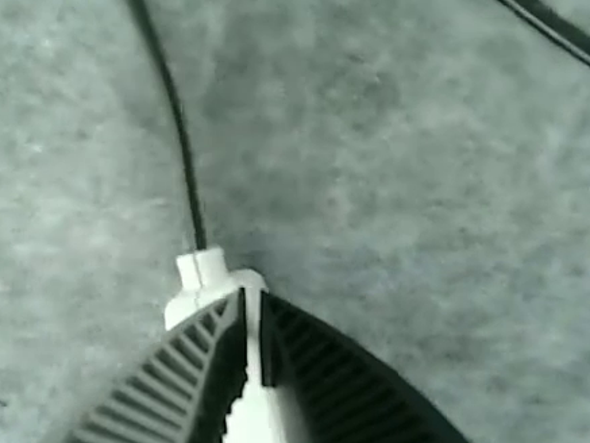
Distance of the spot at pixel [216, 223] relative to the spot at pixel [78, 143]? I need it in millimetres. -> 31
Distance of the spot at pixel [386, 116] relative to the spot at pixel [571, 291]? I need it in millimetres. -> 54
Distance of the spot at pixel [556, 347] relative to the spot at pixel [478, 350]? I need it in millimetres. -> 17
